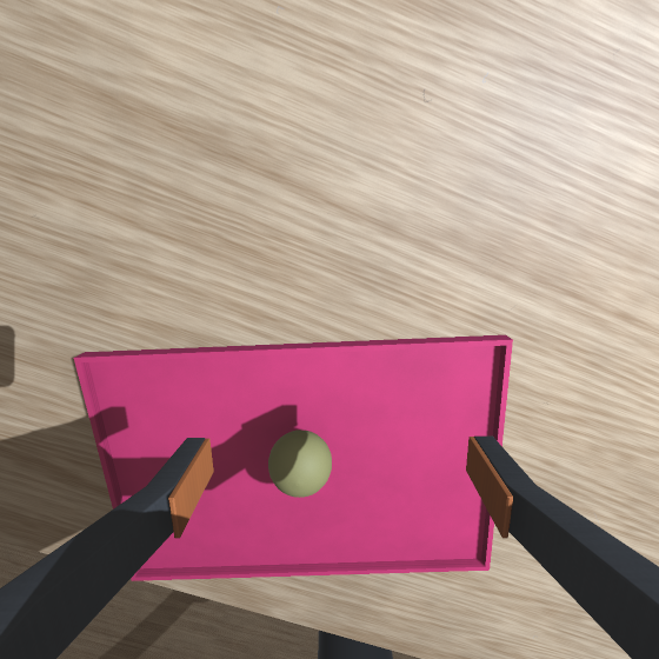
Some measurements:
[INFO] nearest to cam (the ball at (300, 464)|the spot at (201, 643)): ball at (300, 464)
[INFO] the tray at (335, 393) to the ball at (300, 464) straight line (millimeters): 53
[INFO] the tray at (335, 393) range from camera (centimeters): 25.9
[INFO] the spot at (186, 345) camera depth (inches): 10.0
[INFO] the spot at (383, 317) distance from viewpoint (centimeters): 24.7
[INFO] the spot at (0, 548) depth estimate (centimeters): 111.3
